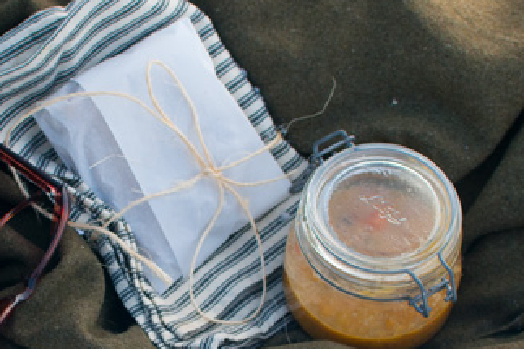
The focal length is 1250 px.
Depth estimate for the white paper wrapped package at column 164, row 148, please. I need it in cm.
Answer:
Estimated at 73.6 cm.
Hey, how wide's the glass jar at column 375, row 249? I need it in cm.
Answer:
Around 11.2 cm, I'd say.
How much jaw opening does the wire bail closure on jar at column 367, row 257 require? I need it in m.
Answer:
Close to 0.111 m.
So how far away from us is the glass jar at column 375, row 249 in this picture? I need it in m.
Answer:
It's roughly 0.669 m from the lens.
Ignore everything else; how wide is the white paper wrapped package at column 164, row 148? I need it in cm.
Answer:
Looks like 9.6 cm.
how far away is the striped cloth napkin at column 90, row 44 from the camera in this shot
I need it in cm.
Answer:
Close to 75.0 cm.
